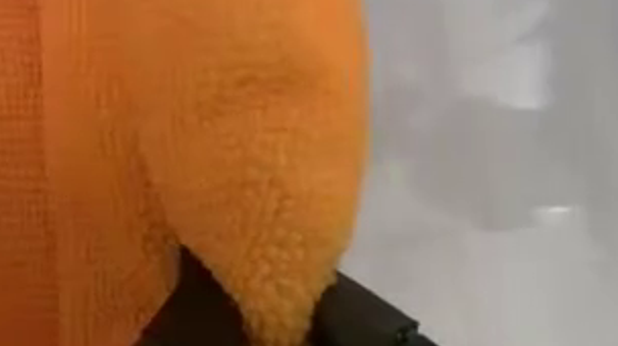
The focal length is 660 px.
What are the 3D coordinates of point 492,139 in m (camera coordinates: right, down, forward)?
(0.044, -0.008, 0.171)

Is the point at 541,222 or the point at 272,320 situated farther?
the point at 541,222

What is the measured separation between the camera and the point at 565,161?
184 mm

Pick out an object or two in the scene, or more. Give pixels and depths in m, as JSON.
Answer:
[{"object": "towel", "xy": [282, 245], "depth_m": 0.088}]

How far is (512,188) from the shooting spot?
0.173 metres

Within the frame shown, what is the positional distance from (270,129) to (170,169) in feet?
0.052

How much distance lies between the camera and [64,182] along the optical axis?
10.1cm

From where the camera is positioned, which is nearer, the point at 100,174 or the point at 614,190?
the point at 100,174

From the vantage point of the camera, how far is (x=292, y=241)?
8.9 centimetres

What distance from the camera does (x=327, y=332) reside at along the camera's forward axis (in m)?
0.077

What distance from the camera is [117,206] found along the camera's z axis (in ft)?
0.327

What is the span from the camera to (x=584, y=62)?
0.194 meters

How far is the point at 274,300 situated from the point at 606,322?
12.9 centimetres

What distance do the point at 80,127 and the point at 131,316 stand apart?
0.103 feet

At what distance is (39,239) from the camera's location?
0.101 meters

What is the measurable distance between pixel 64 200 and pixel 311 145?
0.136ft

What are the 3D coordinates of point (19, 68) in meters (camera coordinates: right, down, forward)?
(-0.048, -0.017, 0.103)

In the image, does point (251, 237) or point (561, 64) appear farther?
point (561, 64)
